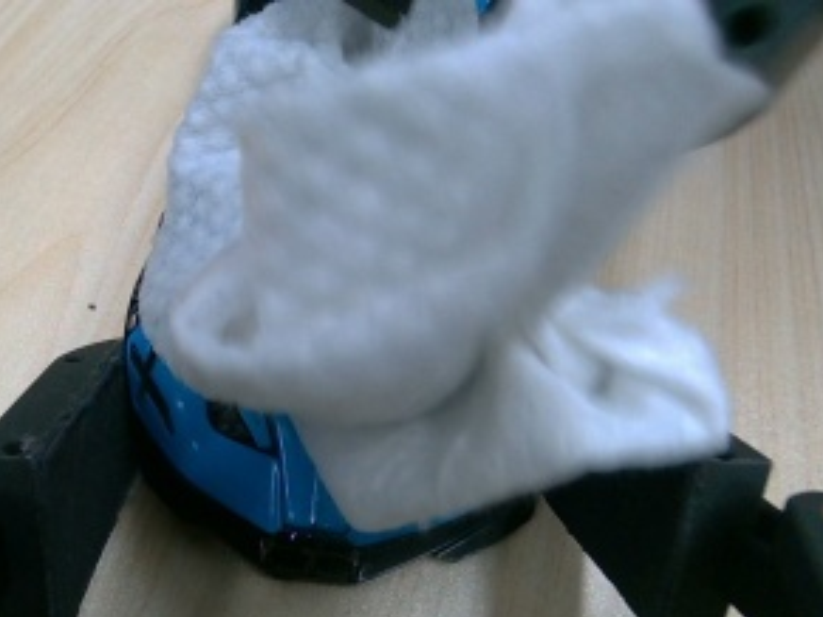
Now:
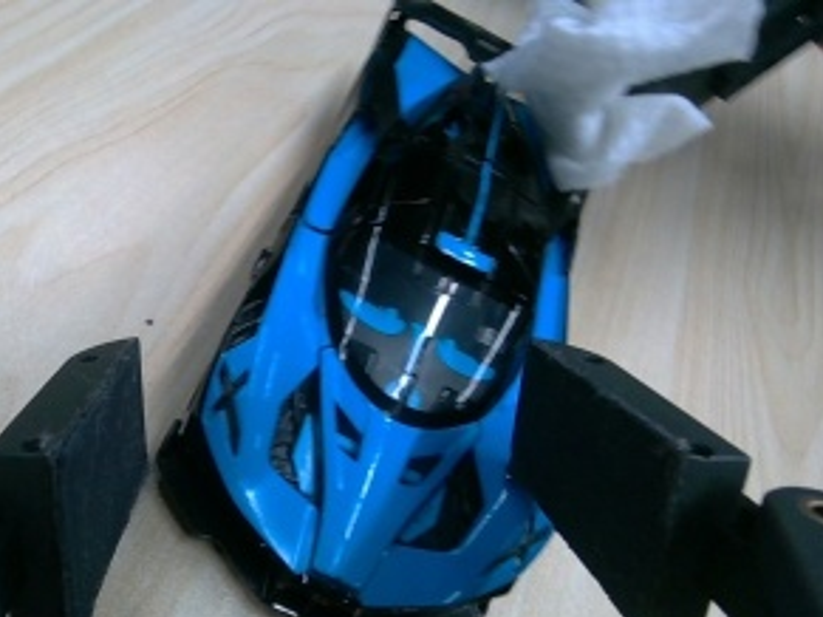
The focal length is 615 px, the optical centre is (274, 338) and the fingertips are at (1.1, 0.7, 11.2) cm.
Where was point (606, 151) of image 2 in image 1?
out of view
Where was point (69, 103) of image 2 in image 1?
out of view
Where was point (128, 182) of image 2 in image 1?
[53, 176]
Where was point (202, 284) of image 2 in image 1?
[140, 253]
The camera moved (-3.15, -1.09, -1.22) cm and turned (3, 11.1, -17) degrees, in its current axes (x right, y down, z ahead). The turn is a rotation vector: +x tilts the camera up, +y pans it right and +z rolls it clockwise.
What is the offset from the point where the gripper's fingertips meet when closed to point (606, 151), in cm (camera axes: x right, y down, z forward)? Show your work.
Match in image 1: out of view, so can't triangulate
Estimated depth ≈ 11.7 cm
Right of the camera = (x − centre x) × depth / focal length = (606 − 274) × 11.7 / 615 = 6.3 cm
Down from the camera = (y − centre y) × depth / focal length = (151 − 338) × 11.7 / 615 = -3.6 cm
From the fingertips = (right, down, depth) − fingertips = (6.3, -3.6, 11.7) − (1.1, 0.7, 11.2) = (5.2, -4.3, 0.5) cm
Is that point where the fingertips would close? no
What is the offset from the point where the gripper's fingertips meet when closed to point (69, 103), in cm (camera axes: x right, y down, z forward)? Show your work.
Match in image 1: out of view, so can't triangulate
Estimated depth ≈ 15.5 cm
Right of the camera = (x − centre x) × depth / focal length = (69 − 274) × 15.5 / 615 = -5.2 cm
Down from the camera = (y − centre y) × depth / focal length = (103 − 338) × 15.5 / 615 = -5.9 cm
From the fingertips = (right, down, depth) − fingertips = (-5.2, -5.9, 15.5) − (1.1, 0.7, 11.2) = (-6.3, -6.6, 4.3) cm
Is that point where the fingertips would close? no
